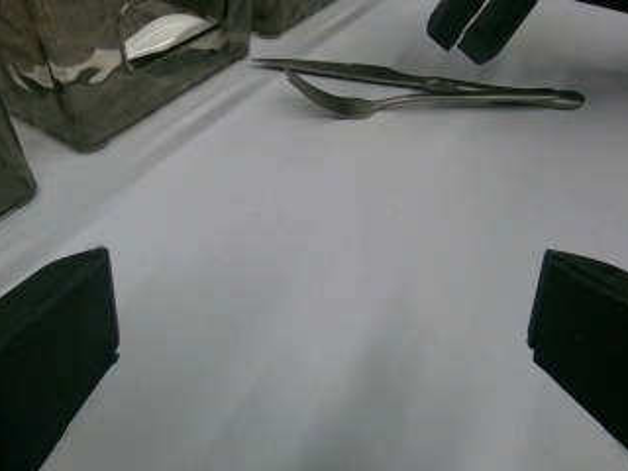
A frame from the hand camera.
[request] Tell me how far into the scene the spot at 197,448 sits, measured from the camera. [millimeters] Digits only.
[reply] 128
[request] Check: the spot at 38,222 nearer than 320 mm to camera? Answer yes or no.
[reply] Yes
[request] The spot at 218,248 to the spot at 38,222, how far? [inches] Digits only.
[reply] 3.2
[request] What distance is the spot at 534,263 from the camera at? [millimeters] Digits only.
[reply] 201
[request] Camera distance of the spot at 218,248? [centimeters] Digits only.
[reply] 18.1
